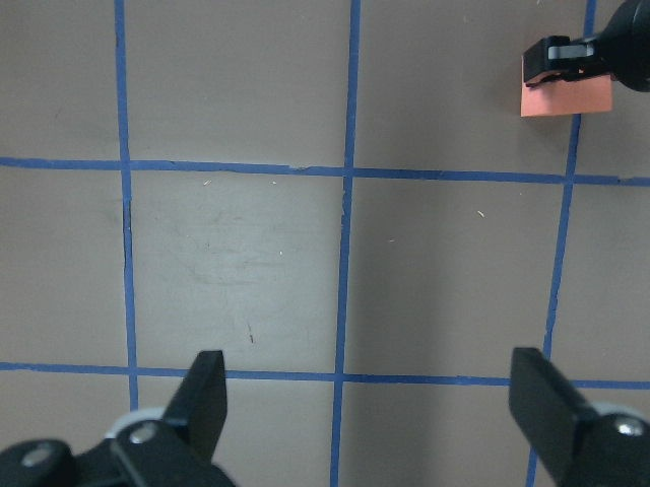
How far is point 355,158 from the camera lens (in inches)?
20.02

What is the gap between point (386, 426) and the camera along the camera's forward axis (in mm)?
565

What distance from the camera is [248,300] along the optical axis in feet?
1.758

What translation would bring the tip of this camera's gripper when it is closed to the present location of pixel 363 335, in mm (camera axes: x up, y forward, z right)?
(-68, 385, 23)

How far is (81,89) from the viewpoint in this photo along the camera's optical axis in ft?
1.617

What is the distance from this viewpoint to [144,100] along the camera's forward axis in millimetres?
496

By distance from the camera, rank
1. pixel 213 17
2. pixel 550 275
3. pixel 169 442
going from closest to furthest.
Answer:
pixel 169 442 < pixel 213 17 < pixel 550 275

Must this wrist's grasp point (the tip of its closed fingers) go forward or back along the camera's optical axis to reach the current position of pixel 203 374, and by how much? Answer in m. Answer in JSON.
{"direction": "back", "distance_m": 0.034}

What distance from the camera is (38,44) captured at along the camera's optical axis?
484mm

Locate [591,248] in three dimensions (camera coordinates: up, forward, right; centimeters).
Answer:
(-0.7, 52.8, 28.7)

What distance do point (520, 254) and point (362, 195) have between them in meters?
0.189

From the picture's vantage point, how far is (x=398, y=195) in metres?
0.516

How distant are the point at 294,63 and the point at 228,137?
10.3 centimetres

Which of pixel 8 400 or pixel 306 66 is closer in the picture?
pixel 306 66

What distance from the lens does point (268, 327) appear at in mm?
541

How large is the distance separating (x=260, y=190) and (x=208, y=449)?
1.339 ft

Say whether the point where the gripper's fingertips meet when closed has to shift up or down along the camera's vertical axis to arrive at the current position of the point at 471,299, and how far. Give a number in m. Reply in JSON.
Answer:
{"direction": "down", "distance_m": 0.027}

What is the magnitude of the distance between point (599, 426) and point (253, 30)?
481mm

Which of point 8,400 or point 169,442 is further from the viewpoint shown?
point 8,400

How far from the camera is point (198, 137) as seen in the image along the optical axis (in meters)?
0.503

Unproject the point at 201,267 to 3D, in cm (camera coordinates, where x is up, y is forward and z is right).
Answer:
(-2.8, 52.8, -14.6)

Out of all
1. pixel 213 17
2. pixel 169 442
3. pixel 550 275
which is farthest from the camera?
pixel 550 275

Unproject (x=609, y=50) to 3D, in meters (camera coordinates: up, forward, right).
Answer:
(0.143, 0.352, 0.206)

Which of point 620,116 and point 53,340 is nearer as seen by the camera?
point 620,116

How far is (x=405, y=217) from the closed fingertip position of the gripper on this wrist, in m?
0.373

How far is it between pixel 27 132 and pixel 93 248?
0.138 m
